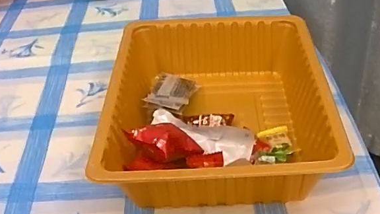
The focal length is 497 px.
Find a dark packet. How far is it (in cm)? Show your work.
Position in the image: (171, 89)
Opposite edges: (150, 87), (190, 100)
Size in the image = sqrt((190 - 150)^2 + (100 - 87)^2) = 42 px
Physical size: about 4.4 cm
Depth = focal length * physical size / size in the image = 497 * 4.4 / 42 = 52.1 cm
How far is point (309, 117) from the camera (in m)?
0.466
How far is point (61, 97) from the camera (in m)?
0.571
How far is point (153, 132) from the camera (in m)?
0.425
